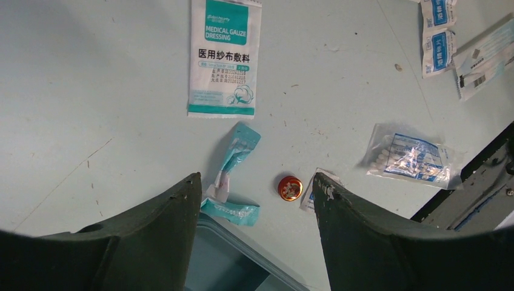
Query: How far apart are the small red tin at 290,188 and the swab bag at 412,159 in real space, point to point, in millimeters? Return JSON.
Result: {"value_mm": 148}
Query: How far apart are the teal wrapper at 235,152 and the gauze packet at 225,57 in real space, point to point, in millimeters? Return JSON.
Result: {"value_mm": 84}
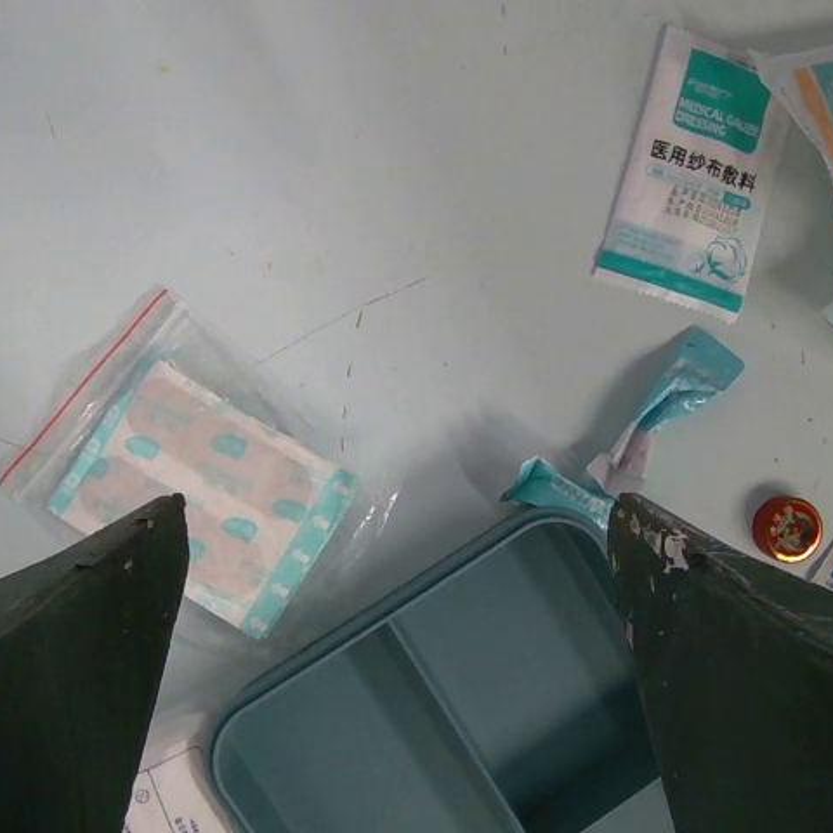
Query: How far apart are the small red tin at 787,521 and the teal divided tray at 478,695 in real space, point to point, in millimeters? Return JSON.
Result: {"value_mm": 137}
